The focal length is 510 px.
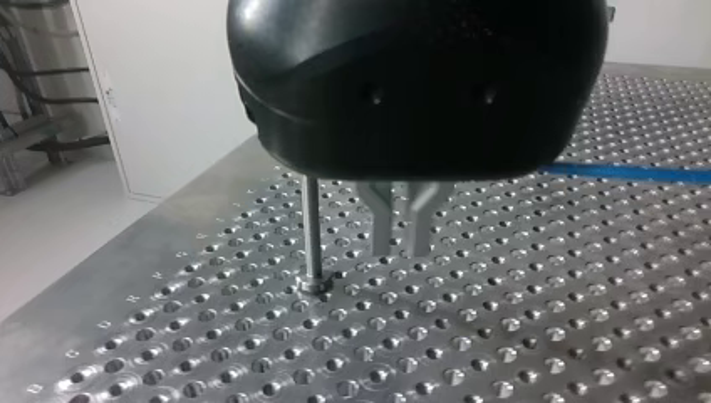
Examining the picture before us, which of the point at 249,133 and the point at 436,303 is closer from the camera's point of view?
the point at 436,303

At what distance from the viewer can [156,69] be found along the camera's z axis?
1426 mm

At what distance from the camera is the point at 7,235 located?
1546 mm

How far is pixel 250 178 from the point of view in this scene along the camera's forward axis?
0.374 m

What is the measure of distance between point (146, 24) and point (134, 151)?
42.9 cm

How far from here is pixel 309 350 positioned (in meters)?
0.230

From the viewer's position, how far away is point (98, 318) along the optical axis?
0.248m

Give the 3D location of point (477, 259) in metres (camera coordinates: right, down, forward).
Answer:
(0.066, 0.026, 0.287)

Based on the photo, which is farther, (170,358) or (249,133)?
(249,133)

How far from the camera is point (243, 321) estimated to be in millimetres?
247

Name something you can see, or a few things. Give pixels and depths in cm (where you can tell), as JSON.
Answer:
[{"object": "thin metal post", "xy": [309, 227], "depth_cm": 24.9}, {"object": "cable", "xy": [629, 173]}]

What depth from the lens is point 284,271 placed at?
11.01 inches

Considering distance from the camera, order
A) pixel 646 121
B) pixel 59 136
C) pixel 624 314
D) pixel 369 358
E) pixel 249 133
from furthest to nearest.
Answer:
pixel 59 136, pixel 249 133, pixel 646 121, pixel 624 314, pixel 369 358

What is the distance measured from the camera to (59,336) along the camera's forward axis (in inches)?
9.38

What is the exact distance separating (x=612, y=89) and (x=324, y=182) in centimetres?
36.1

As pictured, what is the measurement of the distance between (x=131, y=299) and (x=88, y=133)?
76.74 inches

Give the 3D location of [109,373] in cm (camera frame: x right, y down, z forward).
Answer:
(-10.7, 6.9, 21.9)
